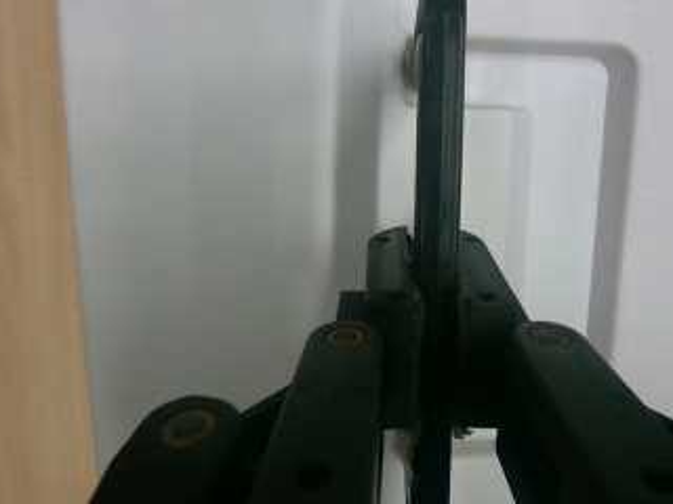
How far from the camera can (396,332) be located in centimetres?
7.9

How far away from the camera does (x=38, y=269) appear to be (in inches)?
12.27

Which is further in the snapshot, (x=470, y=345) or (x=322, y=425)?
(x=470, y=345)

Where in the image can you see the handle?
[438, 135]

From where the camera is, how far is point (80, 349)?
1.042 feet

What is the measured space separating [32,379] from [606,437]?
366 millimetres

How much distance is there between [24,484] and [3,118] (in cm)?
24.7

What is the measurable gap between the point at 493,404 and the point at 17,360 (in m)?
0.34

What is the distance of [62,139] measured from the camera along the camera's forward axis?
0.30 meters

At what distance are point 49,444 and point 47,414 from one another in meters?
0.02

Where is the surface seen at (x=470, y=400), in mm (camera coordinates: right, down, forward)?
(24, 26, 79)

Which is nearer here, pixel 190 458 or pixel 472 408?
pixel 190 458

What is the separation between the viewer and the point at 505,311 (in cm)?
7.6

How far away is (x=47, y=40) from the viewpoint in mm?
290

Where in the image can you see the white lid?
(228, 158)

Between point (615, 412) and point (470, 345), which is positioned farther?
point (470, 345)

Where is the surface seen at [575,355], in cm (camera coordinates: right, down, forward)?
(3.6, 1.6, 6.6)

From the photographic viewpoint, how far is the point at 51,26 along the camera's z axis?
288 millimetres

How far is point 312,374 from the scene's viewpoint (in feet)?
0.22
